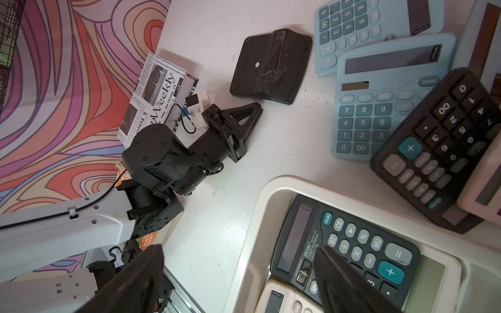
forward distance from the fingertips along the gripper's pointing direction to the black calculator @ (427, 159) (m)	0.103
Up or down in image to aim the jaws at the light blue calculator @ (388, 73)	up
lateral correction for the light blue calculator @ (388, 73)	right
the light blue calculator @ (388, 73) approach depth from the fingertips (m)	0.199
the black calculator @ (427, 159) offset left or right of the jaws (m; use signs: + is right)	0.194
